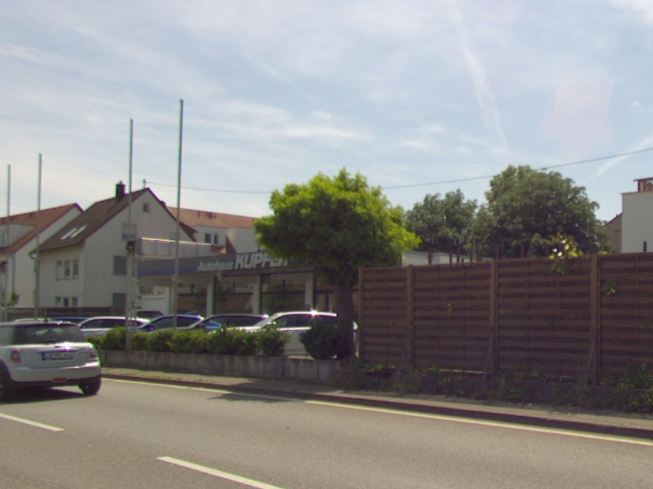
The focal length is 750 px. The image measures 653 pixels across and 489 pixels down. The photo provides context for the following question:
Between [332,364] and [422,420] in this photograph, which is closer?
[422,420]

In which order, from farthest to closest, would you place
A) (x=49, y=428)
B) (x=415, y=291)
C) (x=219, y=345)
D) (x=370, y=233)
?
(x=219, y=345) → (x=370, y=233) → (x=415, y=291) → (x=49, y=428)

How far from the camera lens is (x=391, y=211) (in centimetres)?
1684

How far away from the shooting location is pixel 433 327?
1273 centimetres

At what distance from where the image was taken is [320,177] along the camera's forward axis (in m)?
16.3

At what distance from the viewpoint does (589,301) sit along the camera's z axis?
33.9ft

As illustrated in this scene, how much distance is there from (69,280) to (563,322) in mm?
57660

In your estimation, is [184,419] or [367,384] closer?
[184,419]

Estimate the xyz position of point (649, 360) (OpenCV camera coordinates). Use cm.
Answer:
(431, 150, 952)

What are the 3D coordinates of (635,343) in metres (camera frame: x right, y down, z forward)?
(4.22, 1.30, 9.74)

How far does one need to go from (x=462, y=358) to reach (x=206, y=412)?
13.4 ft

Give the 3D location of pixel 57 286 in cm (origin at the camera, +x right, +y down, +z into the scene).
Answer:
(-2089, 341, 6535)

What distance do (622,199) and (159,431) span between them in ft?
55.3

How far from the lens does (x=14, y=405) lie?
14140 millimetres

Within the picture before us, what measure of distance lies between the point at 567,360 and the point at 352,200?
620 centimetres

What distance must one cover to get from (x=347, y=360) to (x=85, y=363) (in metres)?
4.81

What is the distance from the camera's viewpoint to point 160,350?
2089 cm

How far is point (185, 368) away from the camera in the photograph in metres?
19.5

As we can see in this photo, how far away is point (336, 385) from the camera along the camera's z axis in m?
14.0

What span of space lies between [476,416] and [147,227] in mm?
56792

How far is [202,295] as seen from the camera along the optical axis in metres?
42.9

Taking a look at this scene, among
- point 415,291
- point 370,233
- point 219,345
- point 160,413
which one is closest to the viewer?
point 160,413
